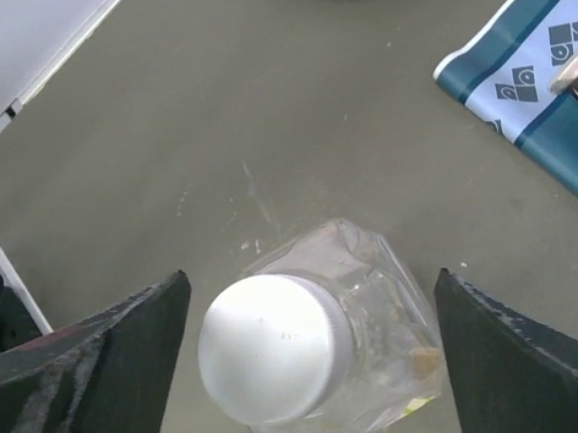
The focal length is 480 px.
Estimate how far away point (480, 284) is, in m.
0.33
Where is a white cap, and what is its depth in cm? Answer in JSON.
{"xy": [273, 354], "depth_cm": 12.2}
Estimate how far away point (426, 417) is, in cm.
32.2
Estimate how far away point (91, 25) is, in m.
0.47
